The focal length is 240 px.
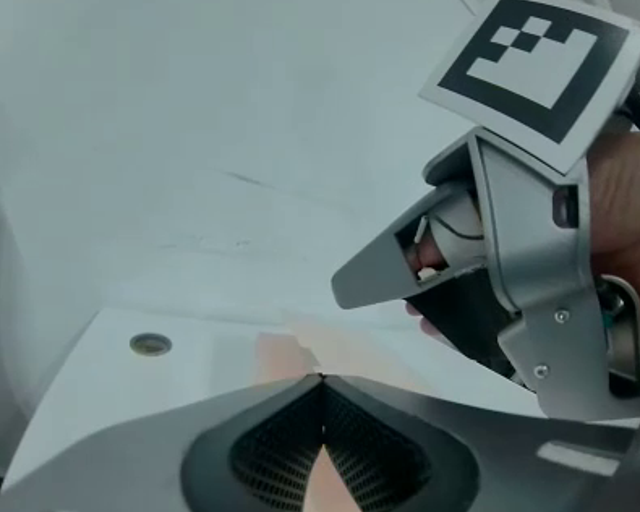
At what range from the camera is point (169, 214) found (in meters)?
0.417

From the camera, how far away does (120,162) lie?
0.355 metres

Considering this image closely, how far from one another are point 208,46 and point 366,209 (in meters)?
0.525

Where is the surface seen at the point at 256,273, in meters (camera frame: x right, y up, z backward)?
(-0.138, -0.037, -0.522)

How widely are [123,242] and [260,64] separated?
45.0 centimetres

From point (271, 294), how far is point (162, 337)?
24.6 cm

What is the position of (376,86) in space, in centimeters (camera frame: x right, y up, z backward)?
(15.2, 46.1, -57.8)

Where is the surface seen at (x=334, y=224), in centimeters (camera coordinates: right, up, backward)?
(3.6, 7.8, -59.4)

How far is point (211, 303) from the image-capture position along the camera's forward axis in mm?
483

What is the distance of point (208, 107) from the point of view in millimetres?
410

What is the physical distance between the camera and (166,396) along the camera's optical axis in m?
0.251

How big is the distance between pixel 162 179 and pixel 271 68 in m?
0.323

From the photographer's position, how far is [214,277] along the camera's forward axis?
1.571 feet

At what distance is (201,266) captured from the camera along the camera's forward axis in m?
0.463

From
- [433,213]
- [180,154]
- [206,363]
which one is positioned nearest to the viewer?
[433,213]

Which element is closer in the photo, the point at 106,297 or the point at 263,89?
the point at 106,297

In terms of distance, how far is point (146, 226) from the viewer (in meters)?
0.400

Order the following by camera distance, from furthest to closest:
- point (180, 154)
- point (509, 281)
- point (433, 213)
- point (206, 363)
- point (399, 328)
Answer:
1. point (399, 328)
2. point (180, 154)
3. point (206, 363)
4. point (433, 213)
5. point (509, 281)

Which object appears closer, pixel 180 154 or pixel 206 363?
pixel 206 363

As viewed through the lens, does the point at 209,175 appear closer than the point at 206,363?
No

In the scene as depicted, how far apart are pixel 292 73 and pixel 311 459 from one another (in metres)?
0.626

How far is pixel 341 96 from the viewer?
536 millimetres

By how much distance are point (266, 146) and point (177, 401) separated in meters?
0.473
